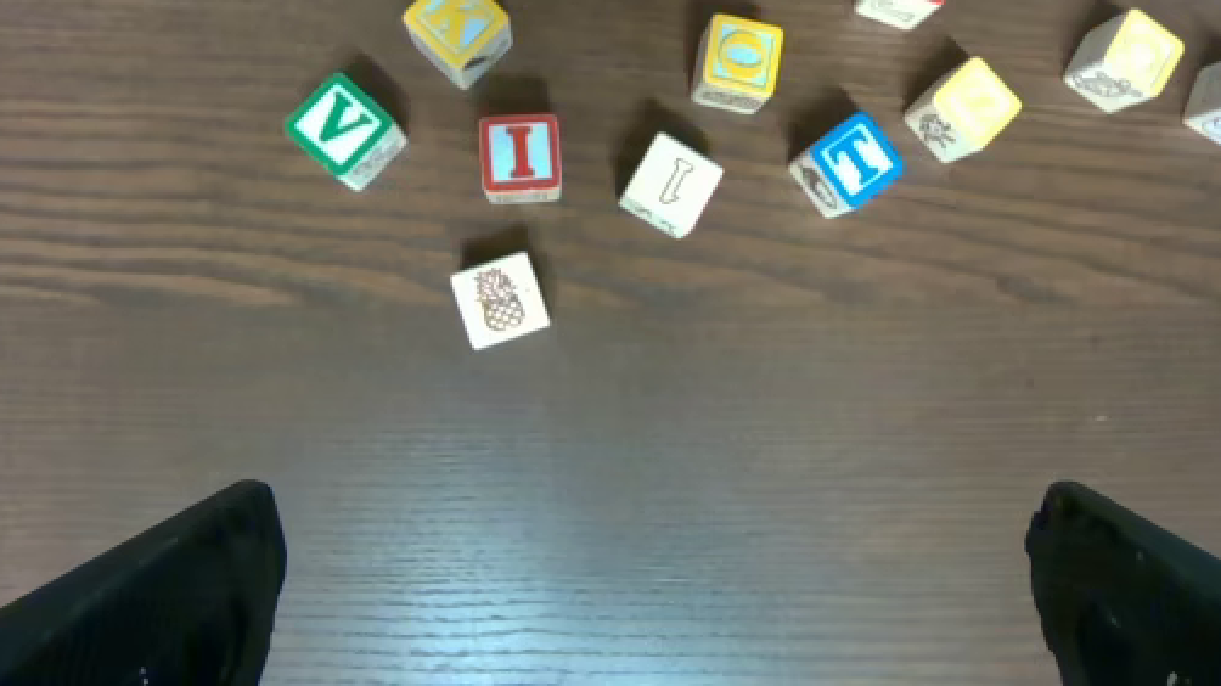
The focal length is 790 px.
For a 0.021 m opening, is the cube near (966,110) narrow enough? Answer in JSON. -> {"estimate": false}
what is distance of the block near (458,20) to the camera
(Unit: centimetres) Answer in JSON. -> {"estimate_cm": 30.6}
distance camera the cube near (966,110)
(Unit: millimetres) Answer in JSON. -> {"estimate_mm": 331}
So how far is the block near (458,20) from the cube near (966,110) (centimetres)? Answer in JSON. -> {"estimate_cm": 21.1}
